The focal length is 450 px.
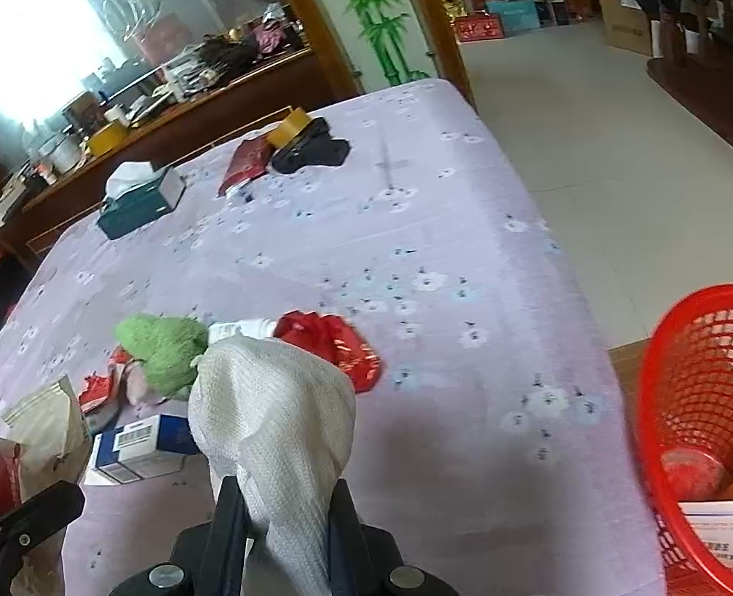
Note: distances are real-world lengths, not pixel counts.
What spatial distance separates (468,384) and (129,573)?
0.284 m

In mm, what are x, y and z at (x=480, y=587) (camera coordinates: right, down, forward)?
(66, 144, 192)

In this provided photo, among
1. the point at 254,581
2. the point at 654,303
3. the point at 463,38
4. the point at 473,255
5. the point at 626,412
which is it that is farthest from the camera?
the point at 463,38

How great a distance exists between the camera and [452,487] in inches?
9.44

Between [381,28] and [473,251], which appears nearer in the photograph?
[473,251]

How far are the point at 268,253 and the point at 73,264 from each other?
486 mm

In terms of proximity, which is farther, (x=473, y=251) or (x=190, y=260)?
(x=190, y=260)

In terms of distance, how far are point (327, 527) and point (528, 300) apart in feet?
0.877

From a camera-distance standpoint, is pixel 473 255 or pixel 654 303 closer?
pixel 473 255

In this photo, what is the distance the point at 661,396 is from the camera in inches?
8.45

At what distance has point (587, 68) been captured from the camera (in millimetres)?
2452

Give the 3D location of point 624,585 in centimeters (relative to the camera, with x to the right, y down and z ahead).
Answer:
(14.2, 13.4, 16.6)

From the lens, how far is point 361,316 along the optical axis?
36.3cm

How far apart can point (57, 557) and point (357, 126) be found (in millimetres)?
661

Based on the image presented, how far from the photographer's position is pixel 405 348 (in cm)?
32.8

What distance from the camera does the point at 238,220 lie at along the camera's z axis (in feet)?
1.861

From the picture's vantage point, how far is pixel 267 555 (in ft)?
0.298

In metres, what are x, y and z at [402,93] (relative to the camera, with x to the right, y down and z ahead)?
(0.073, -0.347, 0.703)

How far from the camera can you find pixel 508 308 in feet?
1.061

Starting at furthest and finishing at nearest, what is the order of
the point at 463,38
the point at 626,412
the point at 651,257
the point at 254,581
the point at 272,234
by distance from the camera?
1. the point at 463,38
2. the point at 651,257
3. the point at 272,234
4. the point at 626,412
5. the point at 254,581

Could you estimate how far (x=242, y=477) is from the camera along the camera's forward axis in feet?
0.324

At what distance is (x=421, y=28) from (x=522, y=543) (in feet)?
3.594

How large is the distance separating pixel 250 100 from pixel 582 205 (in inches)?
49.14
